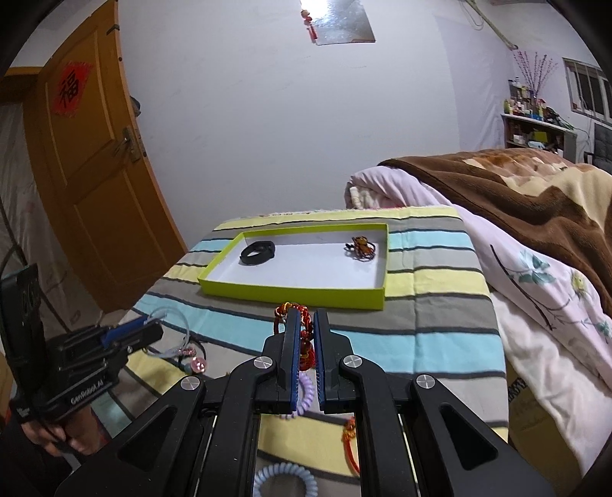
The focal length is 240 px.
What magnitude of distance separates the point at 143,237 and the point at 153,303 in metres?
0.883

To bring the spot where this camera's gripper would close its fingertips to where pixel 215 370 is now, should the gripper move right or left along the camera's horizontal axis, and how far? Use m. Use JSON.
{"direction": "left", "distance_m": 0.103}

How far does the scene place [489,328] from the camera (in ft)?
0.603

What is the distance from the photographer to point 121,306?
1270mm

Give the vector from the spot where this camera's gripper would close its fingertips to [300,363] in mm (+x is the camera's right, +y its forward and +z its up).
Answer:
(-3, 0, -26)

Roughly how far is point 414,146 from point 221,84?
1.282 metres

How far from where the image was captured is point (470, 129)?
4.326 ft

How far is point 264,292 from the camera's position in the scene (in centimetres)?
29.9

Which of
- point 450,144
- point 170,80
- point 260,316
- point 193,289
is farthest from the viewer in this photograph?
point 450,144

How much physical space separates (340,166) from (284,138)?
381 millimetres

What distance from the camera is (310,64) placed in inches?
39.82

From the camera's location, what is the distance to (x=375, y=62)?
3.372 ft

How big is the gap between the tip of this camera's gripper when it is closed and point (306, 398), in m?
0.105

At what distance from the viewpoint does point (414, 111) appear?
1.222m

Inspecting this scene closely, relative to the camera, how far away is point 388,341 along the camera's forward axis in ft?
0.716

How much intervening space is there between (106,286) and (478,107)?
10.197ft

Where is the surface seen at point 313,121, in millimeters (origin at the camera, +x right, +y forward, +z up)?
(55, 1199, 781)

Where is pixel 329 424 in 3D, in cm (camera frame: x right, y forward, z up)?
(2.1, 16.3, -14.3)

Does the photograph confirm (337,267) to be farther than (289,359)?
Yes

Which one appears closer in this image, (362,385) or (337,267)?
(362,385)

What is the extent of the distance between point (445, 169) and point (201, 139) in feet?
4.054

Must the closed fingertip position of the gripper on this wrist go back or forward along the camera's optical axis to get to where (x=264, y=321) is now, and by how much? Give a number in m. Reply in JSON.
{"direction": "forward", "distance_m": 0.156}

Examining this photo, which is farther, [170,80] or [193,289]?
[170,80]

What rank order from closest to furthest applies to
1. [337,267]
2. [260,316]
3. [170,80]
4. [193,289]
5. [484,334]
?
[484,334], [260,316], [337,267], [193,289], [170,80]

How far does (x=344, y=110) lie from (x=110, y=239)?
1561mm

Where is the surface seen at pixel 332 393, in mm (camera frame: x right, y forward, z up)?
(9, 65, -43)

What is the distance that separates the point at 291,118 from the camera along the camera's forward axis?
3.851 feet
